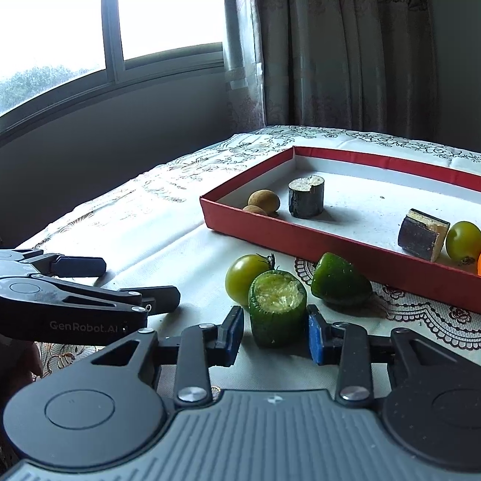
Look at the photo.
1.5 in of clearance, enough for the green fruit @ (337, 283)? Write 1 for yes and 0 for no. 1
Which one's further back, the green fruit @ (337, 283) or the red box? the red box
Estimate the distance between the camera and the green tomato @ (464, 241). roughly 7.0 in
